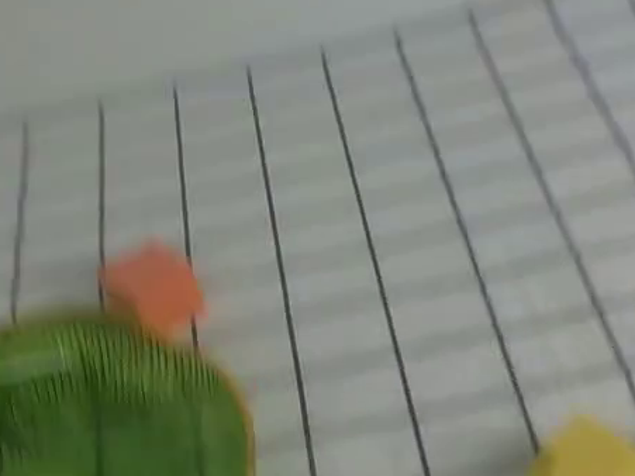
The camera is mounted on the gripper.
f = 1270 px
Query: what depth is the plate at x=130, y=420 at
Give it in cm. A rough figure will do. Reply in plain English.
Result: The depth is 49 cm.
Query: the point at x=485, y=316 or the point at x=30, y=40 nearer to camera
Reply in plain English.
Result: The point at x=485, y=316 is closer to the camera.
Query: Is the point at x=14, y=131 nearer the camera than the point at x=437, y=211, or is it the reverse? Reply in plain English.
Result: Closer: the point at x=437, y=211
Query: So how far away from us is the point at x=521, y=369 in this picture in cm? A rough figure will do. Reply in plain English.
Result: 48 cm or so.
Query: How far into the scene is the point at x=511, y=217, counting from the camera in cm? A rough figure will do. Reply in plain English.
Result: Close to 53 cm.
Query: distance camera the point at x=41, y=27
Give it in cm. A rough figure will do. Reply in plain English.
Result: The point at x=41, y=27 sits about 63 cm away.
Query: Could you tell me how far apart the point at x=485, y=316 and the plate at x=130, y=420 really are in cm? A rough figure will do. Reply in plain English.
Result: Best guess: 14 cm.
